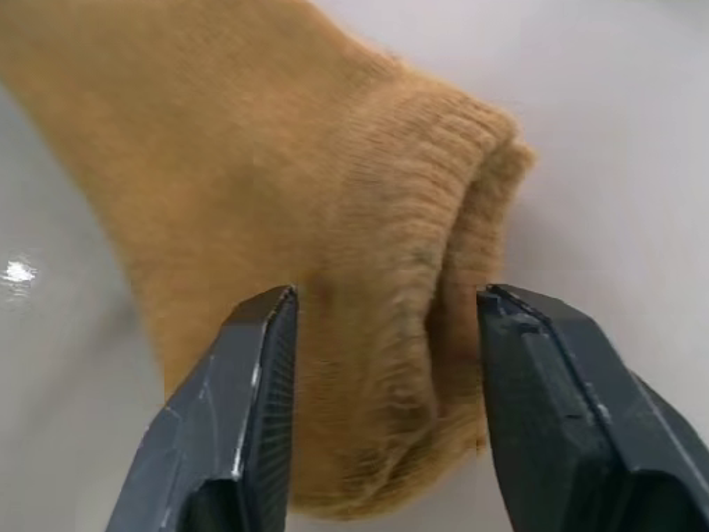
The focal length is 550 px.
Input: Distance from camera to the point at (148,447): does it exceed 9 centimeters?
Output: no
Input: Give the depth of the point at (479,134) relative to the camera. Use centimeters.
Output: approximately 9.8 centimeters
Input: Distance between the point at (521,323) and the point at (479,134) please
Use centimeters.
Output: approximately 3.8 centimeters
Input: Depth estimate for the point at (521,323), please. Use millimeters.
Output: approximately 77 millimeters
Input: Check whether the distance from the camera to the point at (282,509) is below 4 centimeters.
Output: no
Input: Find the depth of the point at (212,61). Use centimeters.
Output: approximately 12.9 centimeters
